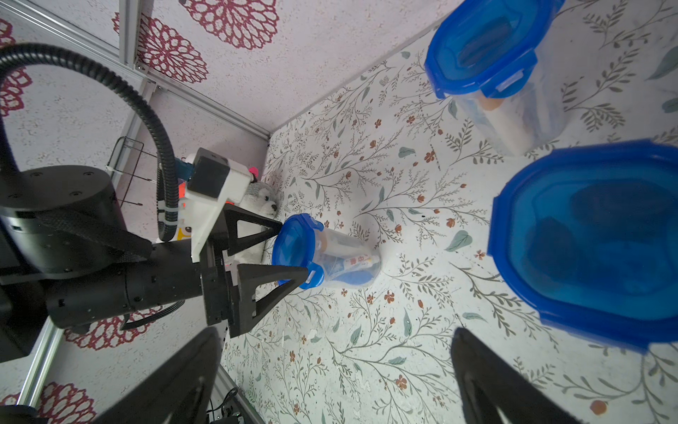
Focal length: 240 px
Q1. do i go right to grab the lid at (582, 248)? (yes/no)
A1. Yes.

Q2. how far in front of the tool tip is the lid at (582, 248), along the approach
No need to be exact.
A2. 4 cm.

